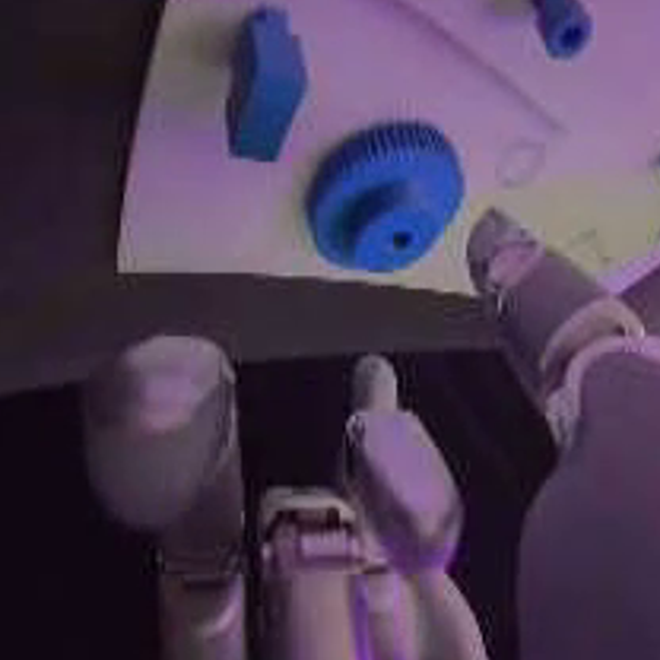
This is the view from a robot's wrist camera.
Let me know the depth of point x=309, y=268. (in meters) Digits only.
0.197

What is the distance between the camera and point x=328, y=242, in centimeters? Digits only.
16.1

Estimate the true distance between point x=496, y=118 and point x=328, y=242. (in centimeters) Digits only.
7.0

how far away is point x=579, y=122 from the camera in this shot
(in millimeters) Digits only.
148

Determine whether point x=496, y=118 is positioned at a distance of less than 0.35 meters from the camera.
yes

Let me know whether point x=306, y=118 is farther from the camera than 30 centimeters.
no

